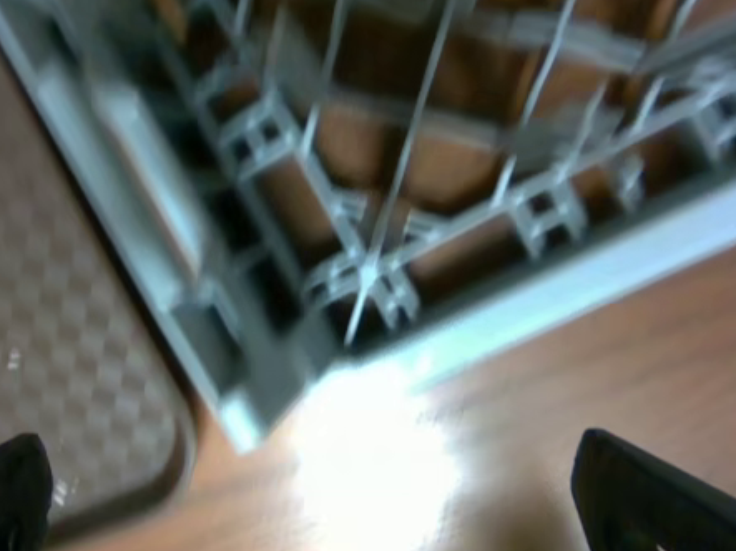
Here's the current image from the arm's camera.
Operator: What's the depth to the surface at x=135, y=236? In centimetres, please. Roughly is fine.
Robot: Roughly 13 centimetres from the viewpoint.
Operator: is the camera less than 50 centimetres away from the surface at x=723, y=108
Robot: yes
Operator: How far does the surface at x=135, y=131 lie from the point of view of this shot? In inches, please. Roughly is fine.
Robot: Approximately 6 inches.
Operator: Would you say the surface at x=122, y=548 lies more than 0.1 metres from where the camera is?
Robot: yes
